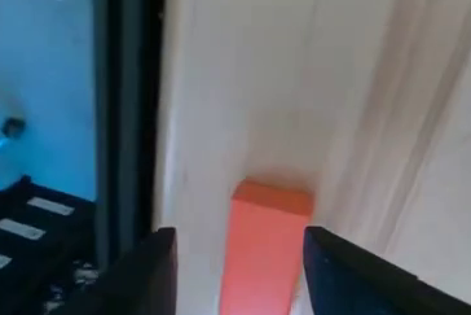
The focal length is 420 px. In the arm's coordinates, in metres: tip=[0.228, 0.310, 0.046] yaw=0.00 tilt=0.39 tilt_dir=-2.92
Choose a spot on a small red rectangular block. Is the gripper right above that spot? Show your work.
Small red rectangular block: pixel (271, 210)
Where the gripper would land: (290, 170)
Gap right in the image ≈ -0.004 m
Gap up in the image ≈ -0.012 m
Image right, in the arm's axes = (cos(yaw), sin(yaw)) = (cos(0.00), sin(0.00)) = (1.000, 0.000)
Image up, in the arm's axes = (-sin(yaw), cos(yaw)) = (0.000, 1.000)
Move = gap right * image right + gap up * image up = -0.004 * (1.000, 0.000) + (-0.012) * (0.000, 1.000) = (-0.004, -0.012) m
Target = tip + move = (0.228, 0.310) + (-0.004, -0.012) = (0.224, 0.298) m
Length of the move = sqrt((-0.004)^2 + (-0.012)^2) = 0.013 m
Lined up (within 0.02 m)? 0.013 < 0.02, so yes
